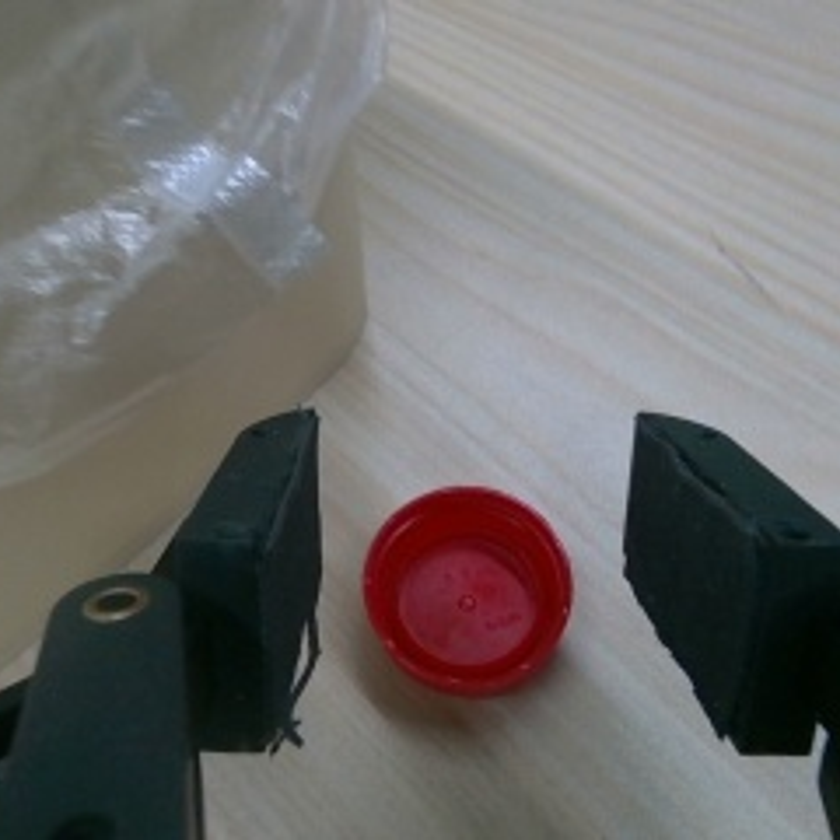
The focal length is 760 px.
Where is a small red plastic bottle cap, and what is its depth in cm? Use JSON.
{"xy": [467, 586], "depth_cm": 12.8}
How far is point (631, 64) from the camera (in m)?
0.209
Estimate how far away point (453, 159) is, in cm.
19.3
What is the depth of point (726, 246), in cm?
17.0
